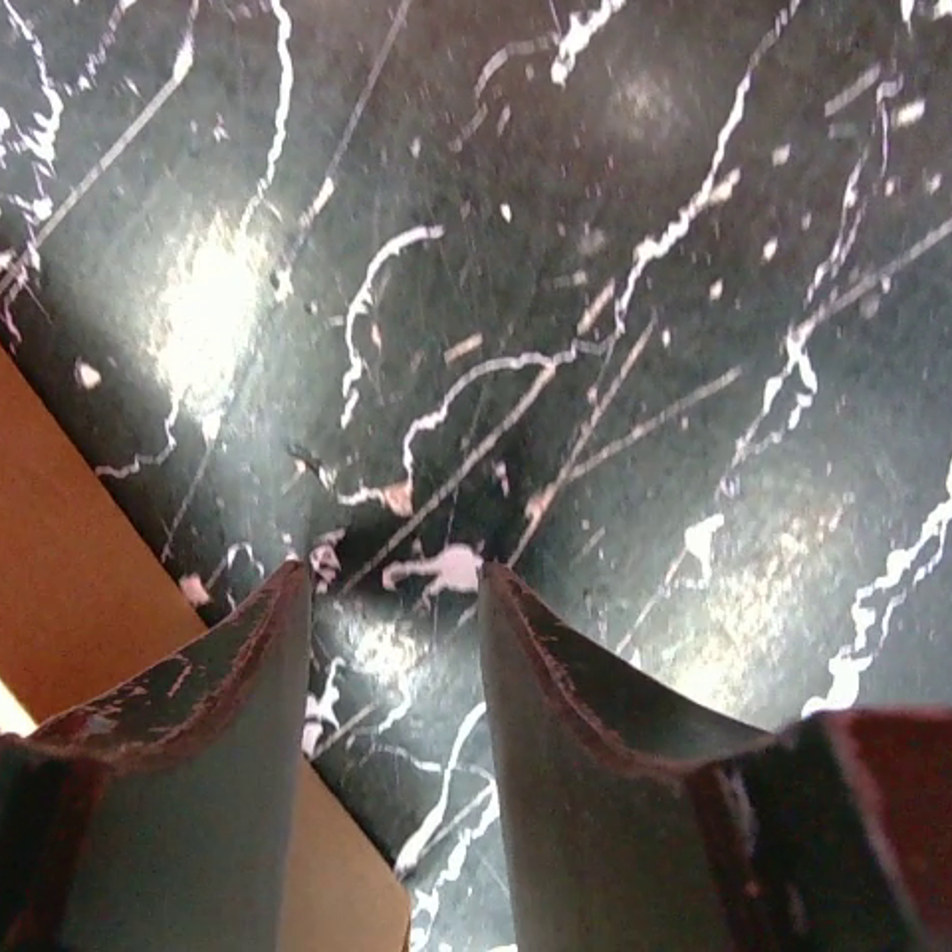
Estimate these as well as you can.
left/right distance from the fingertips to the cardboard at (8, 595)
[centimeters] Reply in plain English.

Probably 6.2 centimetres to the left.

